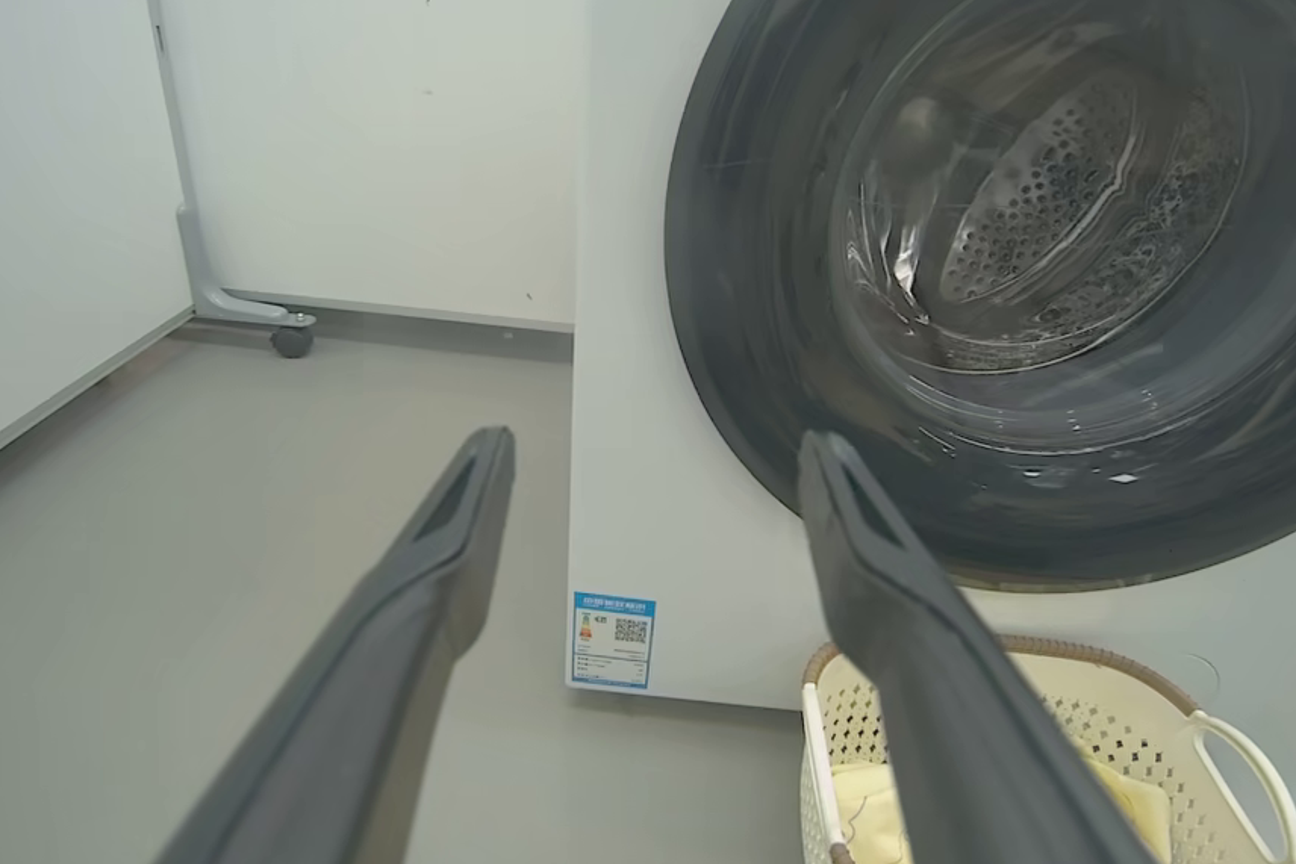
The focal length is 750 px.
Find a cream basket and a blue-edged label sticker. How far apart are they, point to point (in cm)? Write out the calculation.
Cream basket: pixel (1128, 714), depth: about 54.0 cm
Blue-edged label sticker: pixel (610, 616), depth: about 57.9 cm
Difference in the image plane: about 38.8 cm
Depth difference = 57.9 - 54.0 = 3.9 cm
Distance = sqrt(difference in the image plane^2 + depth difference^2) = sqrt(38.8^2 + 3.9^2) = 39.0 cm
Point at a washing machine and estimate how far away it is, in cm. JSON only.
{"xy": [1101, 182], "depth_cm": 45.6}
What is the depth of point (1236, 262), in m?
0.456
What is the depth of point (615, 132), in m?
0.412
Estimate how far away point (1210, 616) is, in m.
0.543
